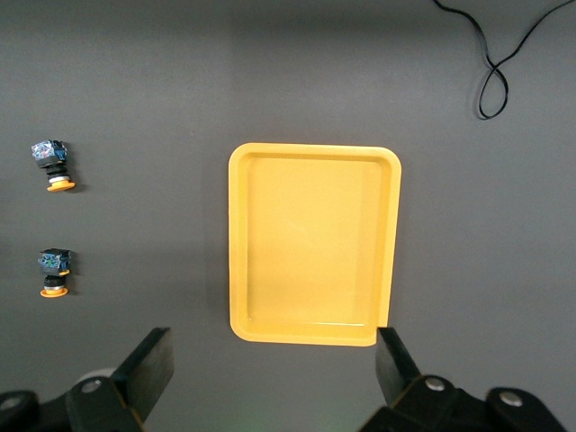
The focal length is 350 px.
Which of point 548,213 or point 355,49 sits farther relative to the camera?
point 548,213

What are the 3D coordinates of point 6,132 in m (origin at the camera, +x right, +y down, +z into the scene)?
(-0.470, -0.140, 0.572)

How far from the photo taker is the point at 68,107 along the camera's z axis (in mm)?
559

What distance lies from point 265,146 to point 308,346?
0.360 meters

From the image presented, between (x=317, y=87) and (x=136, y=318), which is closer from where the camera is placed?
(x=317, y=87)

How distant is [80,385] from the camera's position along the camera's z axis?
0.346ft

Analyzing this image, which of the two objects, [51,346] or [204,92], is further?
[51,346]

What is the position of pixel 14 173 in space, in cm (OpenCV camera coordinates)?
(-46.7, -7.5, 58.5)

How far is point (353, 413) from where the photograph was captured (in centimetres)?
64.6

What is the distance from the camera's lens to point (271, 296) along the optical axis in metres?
0.605

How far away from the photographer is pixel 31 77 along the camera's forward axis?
1.811 feet

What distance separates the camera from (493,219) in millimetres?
564

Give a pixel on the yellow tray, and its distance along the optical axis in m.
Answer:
(315,244), 0.583 m

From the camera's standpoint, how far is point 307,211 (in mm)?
573

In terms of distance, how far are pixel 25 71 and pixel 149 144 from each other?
225 mm

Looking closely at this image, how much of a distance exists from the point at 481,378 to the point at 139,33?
2.678 feet

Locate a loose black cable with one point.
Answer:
(495, 73)

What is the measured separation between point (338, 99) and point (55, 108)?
0.457 m

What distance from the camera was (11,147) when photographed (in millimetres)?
576
